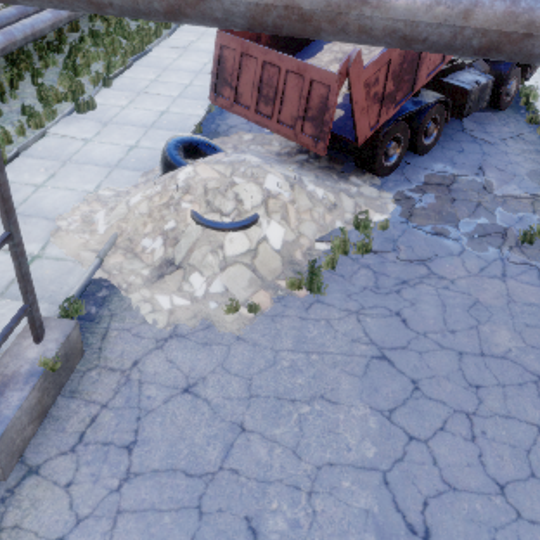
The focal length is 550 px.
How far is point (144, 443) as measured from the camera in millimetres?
6740

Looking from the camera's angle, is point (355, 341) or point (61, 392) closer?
point (61, 392)

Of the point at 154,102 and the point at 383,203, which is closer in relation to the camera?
the point at 383,203

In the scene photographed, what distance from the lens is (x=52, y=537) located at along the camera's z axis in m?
5.98

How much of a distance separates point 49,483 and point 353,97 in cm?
679

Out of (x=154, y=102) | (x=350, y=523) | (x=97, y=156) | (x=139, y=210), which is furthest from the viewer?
(x=154, y=102)

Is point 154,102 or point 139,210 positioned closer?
point 139,210

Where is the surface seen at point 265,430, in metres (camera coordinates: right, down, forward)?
(-0.01, 1.83, 6.88)

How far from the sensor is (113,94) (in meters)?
14.6

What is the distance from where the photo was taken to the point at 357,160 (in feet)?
37.0

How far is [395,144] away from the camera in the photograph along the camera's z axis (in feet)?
36.7

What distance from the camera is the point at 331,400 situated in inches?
283

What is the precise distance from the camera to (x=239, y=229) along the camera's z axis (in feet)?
29.3

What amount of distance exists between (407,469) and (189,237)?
4.69m

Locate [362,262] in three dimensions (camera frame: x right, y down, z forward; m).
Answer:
(1.60, -0.17, 9.36)

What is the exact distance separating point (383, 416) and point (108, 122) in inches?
383

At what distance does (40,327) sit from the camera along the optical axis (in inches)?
276

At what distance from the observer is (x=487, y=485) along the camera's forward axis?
249 inches

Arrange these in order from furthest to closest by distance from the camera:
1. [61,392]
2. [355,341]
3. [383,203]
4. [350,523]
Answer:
[383,203] → [355,341] → [61,392] → [350,523]

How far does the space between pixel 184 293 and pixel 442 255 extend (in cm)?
445

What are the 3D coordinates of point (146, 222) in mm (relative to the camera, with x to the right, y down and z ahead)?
(-2006, -847, 9426)

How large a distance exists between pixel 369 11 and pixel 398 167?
30.8 feet

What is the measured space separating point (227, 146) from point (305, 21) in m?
9.51
